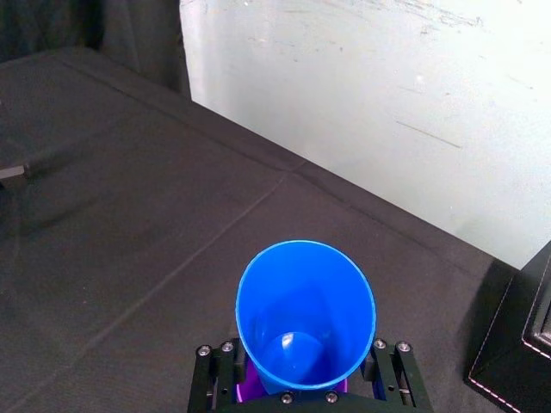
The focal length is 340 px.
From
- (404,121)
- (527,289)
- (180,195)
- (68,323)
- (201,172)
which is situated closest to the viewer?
(527,289)

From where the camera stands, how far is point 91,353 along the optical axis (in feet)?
0.914

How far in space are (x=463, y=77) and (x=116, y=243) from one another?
1.784ft

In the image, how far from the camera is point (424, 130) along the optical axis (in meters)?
0.609

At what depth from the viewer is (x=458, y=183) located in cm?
62.2

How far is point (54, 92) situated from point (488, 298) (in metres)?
0.690

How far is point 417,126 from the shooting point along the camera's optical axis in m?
0.614

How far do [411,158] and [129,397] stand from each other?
0.599 m

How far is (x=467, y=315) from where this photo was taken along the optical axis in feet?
1.039

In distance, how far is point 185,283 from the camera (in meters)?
0.328

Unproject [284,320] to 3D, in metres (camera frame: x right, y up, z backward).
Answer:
(0.003, -0.060, -0.188)

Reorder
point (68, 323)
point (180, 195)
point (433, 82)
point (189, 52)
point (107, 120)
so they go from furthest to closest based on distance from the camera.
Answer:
point (189, 52)
point (433, 82)
point (107, 120)
point (180, 195)
point (68, 323)

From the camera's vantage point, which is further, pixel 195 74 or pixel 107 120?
pixel 195 74

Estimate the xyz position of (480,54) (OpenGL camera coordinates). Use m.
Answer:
(0.295, 0.230, -0.491)

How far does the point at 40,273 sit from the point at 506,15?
0.639 metres

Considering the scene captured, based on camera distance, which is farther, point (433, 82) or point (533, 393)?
point (433, 82)

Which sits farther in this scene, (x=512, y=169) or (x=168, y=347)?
(x=512, y=169)

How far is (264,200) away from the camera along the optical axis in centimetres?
41.1

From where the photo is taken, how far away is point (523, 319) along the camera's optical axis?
9.19 inches

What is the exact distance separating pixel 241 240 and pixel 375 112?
1.412 feet

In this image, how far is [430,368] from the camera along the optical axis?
0.926 feet

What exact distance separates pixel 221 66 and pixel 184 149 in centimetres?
49.2

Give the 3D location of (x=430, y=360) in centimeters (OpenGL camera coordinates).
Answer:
(12.9, -12.7, -28.7)
